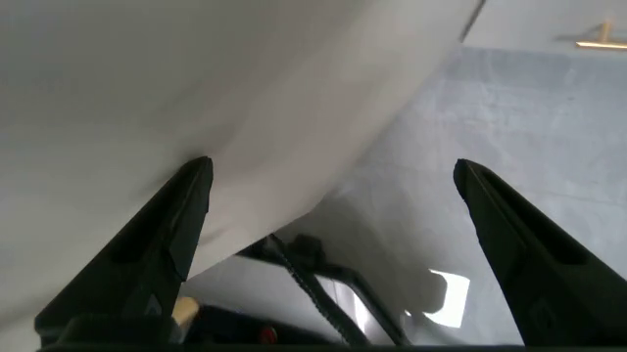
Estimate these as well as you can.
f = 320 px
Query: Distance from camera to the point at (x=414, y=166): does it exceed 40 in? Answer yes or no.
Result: No
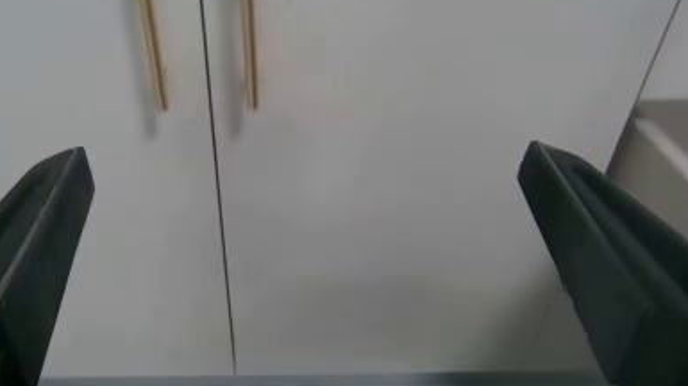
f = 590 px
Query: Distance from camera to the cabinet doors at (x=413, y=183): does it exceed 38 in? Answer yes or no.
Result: No
